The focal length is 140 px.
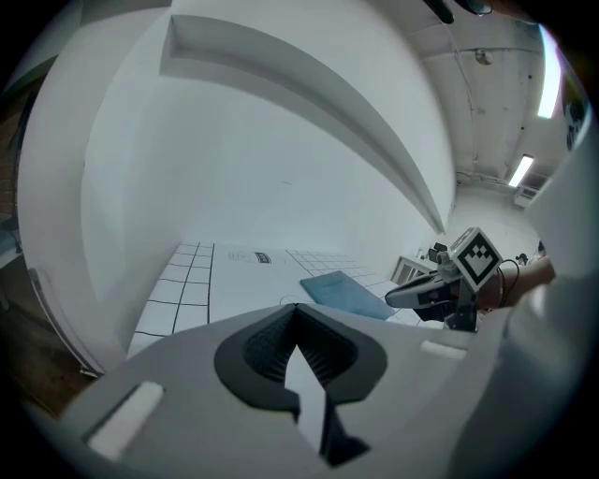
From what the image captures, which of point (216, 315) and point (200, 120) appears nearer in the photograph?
point (216, 315)

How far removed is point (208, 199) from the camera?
41.7 centimetres

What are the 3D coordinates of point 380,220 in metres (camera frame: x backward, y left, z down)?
(-0.944, -0.609, -0.126)

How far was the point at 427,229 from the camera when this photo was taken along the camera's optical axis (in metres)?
1.82

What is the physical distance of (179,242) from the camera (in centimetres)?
40.3

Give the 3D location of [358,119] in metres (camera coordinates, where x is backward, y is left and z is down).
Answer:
(-0.549, -0.307, -0.590)

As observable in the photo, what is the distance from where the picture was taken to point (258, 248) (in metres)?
0.55

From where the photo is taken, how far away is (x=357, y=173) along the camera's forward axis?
27.39 inches

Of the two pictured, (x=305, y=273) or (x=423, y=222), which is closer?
(x=305, y=273)

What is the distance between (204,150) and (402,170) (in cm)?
129.1

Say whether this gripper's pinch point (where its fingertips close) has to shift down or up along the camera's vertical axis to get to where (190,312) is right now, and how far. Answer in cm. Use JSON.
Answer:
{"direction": "down", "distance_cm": 6.8}

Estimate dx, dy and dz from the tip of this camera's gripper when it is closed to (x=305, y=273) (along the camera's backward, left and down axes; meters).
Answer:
(-0.335, -0.019, 0.063)

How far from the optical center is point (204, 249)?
0.40 metres

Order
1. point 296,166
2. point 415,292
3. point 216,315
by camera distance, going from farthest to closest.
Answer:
point 296,166 → point 216,315 → point 415,292

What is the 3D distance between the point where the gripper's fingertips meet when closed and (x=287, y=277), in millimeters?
290

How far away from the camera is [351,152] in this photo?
63.4 centimetres

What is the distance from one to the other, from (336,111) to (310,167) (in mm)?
328

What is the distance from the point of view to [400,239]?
4.113 ft

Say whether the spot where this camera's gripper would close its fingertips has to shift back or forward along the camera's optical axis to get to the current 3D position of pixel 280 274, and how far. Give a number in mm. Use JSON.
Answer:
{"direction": "forward", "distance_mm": 288}

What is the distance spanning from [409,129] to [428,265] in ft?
4.70

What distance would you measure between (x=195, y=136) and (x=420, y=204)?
206.7 cm

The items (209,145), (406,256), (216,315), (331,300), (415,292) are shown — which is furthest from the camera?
(406,256)

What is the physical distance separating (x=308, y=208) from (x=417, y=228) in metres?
1.75

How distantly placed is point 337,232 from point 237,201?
1.729 feet

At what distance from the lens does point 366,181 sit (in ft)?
2.46

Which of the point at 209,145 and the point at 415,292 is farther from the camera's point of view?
the point at 209,145

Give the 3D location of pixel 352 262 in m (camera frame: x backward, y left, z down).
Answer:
(-0.693, -0.283, 0.129)
